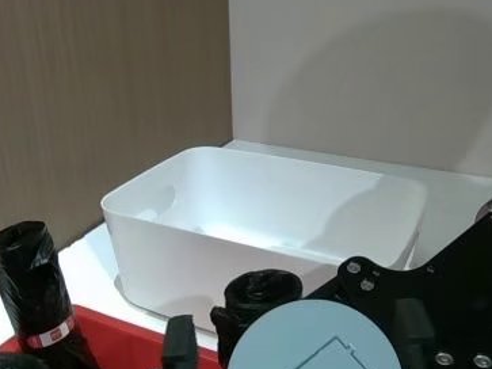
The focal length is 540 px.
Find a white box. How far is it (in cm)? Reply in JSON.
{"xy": [214, 213], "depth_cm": 68.8}
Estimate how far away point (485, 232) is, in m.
0.253
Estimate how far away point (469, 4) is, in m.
0.784
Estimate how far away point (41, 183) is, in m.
0.619
